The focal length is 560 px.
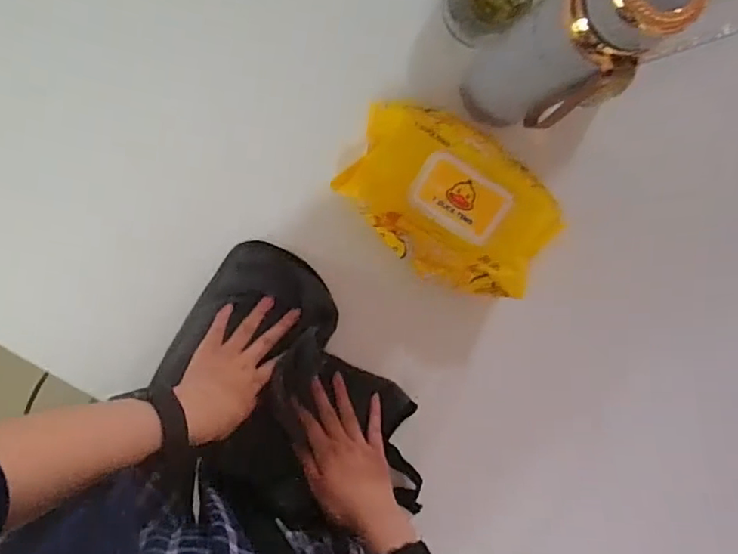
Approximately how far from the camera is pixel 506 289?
1.891 ft

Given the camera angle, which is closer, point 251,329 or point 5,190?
point 251,329

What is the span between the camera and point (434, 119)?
0.538 m

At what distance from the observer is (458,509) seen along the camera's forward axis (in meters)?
0.689

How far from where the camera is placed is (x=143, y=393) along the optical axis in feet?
1.325

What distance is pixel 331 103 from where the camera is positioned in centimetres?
72.8

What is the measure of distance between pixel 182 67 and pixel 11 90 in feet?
0.664

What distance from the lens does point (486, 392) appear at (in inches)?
25.59

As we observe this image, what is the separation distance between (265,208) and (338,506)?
0.403 m

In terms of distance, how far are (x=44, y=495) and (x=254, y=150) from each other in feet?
1.750

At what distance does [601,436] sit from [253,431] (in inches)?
14.10

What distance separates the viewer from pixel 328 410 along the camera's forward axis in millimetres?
554

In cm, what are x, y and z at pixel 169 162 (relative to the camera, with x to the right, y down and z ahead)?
(-26.1, -15.0, 70.9)

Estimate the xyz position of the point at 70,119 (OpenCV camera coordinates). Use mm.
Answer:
(-357, -189, 636)

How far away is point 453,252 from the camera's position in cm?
57.2

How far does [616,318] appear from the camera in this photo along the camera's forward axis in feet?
1.721

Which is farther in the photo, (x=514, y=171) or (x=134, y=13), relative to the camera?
(x=134, y=13)

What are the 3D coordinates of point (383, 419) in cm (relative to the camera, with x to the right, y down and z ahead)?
(1.4, 14.7, 58.1)

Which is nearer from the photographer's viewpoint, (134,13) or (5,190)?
(5,190)

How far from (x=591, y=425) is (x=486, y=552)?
0.219m

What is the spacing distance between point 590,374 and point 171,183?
0.539m

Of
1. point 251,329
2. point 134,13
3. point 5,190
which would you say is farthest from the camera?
point 134,13

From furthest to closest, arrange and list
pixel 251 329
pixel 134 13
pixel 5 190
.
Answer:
pixel 134 13
pixel 5 190
pixel 251 329
